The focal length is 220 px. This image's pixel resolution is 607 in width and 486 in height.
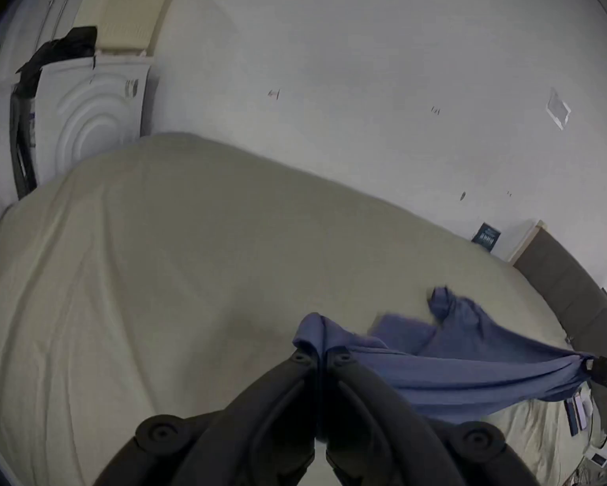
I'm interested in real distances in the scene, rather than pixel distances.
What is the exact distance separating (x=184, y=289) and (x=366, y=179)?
85.9 cm

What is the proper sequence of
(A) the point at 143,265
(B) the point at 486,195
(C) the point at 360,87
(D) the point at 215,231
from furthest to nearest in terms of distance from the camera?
(B) the point at 486,195 → (C) the point at 360,87 → (D) the point at 215,231 → (A) the point at 143,265

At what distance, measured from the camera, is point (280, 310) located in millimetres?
304

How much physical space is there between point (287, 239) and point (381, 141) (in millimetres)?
669

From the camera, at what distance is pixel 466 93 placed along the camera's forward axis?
25.15 inches

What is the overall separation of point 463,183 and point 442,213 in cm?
18.6

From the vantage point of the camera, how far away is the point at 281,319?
11.53 inches

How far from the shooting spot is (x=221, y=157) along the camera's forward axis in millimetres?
730

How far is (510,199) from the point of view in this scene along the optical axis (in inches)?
33.05

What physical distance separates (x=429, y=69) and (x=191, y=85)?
1025mm

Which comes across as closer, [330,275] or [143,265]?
[143,265]

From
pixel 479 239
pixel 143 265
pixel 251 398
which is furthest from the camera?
pixel 479 239

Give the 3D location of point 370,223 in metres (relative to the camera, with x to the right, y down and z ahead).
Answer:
(0.202, -0.061, 0.658)

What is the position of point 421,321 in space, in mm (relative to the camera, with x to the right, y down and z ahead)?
(215, 143, 355)

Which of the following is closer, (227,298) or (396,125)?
(227,298)

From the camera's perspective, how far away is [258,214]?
19.40 inches

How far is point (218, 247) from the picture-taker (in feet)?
1.204

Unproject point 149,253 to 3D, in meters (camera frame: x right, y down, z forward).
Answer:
(-0.244, 0.014, 0.304)

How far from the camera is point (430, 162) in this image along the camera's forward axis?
844 mm

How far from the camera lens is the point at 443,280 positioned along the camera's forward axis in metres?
0.519

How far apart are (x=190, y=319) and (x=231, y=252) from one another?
0.142 m

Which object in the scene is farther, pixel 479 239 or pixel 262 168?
pixel 479 239

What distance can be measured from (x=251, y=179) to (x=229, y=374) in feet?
1.814
